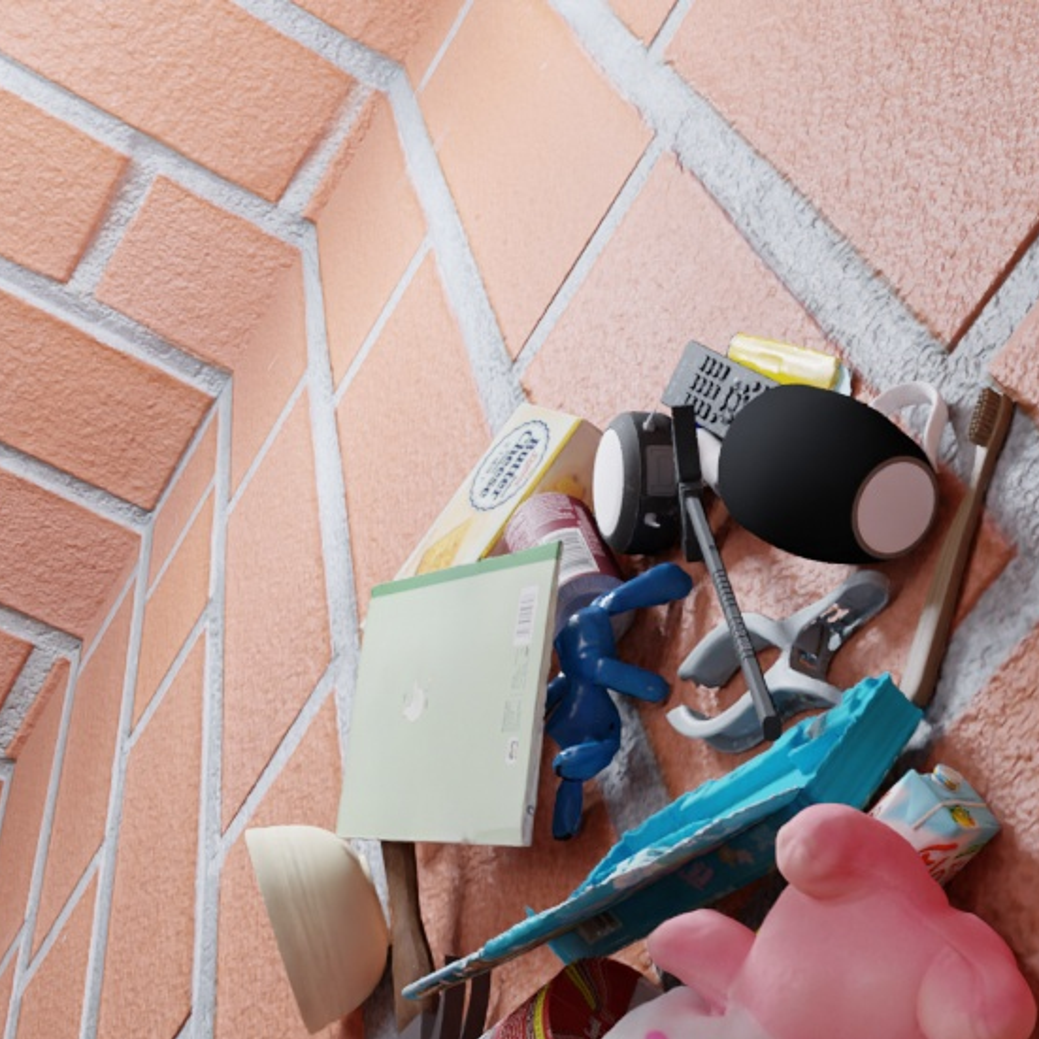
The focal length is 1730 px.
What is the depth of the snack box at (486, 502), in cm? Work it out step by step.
Endpoints: (529, 402), (397, 580)
True size: about 15.7 cm
Apparent size = sqrt((529 - 397)^2 + (580 - 402)^2) = 222 px
Distance = focal length * true size / apparent size = 1730 * 15.7 / 222 = 122.3 cm
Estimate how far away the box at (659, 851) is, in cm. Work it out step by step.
Endpoints: (420, 995), (901, 690)
True size: about 26.6 cm
Apparent size = sqrt((901 - 420)^2 + (995 - 690)^2) = 570 px
Distance = focal length * true size / apparent size = 1730 * 26.6 / 570 = 80.7 cm
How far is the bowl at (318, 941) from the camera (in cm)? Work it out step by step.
Endpoints: (288, 825), (351, 1013)
True size: about 13.9 cm
Apparent size = sqrt((351 - 288)^2 + (1013 - 825)^2) = 198 px
Distance = focal length * true size / apparent size = 1730 * 13.9 / 198 = 121.4 cm
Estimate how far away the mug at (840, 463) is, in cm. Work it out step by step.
Endpoints: (717, 474), (936, 474)
True size: about 11.0 cm
Apparent size = 936 - 717 = 219 px
Distance = focal length * true size / apparent size = 1730 * 11.0 / 219 = 86.9 cm
